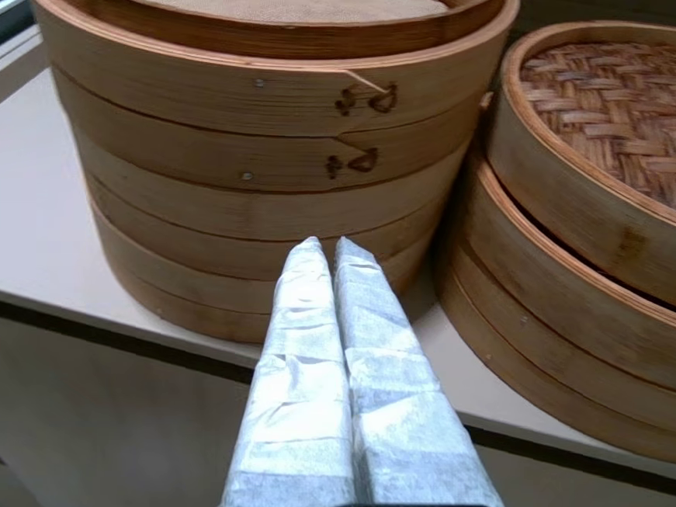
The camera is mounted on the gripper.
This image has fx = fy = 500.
> Find the depth of the spot at (180, 204). [centimetres] Roughly is fine.
Roughly 26 cm.
> Could you estimate how far the spot at (638, 259) is from the camera? [centimetres] Roughly is fine.
Depth: 26 cm.
> Estimate the extra distance from the camera to the spot at (183, 263) compared with the spot at (420, 43). [centimetres] Roughly is fine.
Depth difference is 7 cm.
> Of the spot at (498, 400) and the spot at (421, 135), which lies nearer to the camera?
The spot at (421, 135), by the look of it.
> What's the depth of the spot at (507, 237) in this frame? [centimetres] Roughly is fine.
Maybe 30 cm.
> Tell me how far it is between the spot at (498, 400) and the spot at (638, 259). [centimetres] Roughly is fine.
~13 cm
